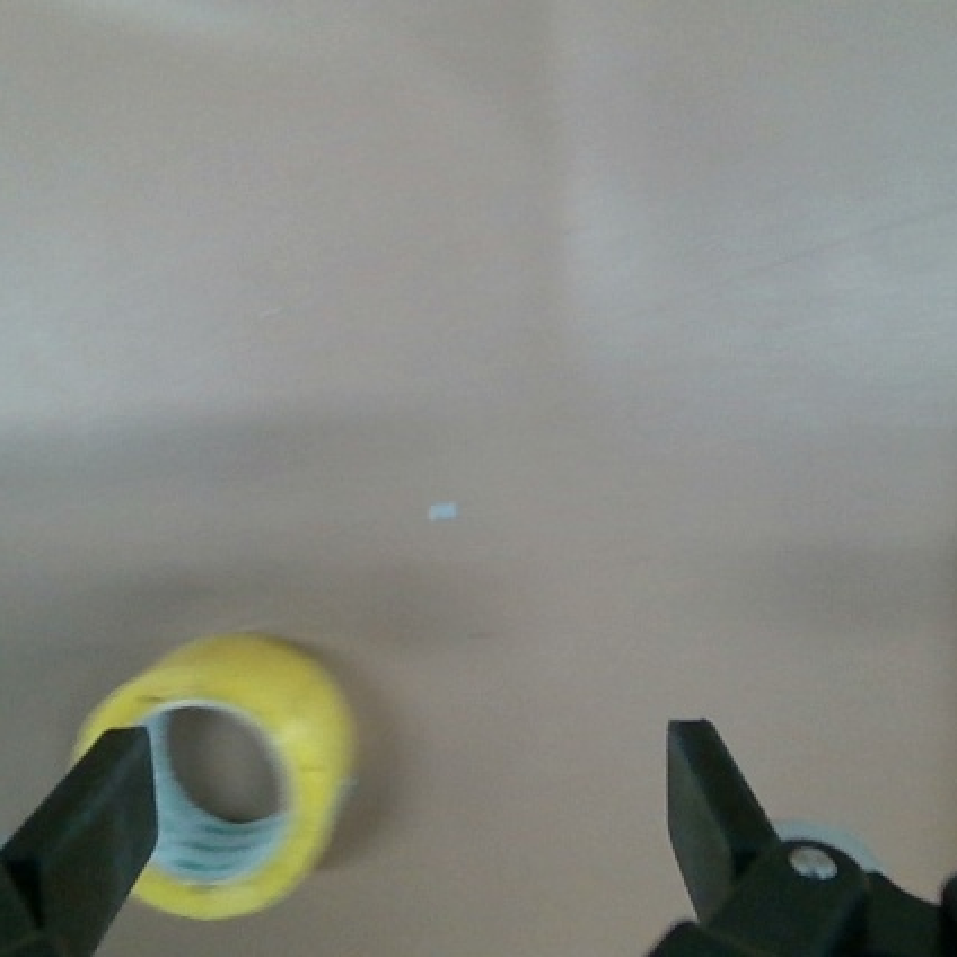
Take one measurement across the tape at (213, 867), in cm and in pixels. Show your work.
True span ≈ 11.5 cm
Edge pixels: (179, 648), (280, 900)
Span in the image = √((280 − 179)² + (900 − 648)²) = 271 px
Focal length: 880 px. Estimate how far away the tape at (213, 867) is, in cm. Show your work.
Depth = focal length × true span ÷ span in the image = 880 × 11.5 ÷ 271 = 37.3 cm
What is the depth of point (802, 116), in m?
0.385
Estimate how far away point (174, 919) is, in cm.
42.3
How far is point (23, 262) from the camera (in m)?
0.418
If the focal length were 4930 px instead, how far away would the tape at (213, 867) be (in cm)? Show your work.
Depth = focal length × true span ÷ span in the image = 4930 × 11.5 ÷ 271 = 209.2 cm
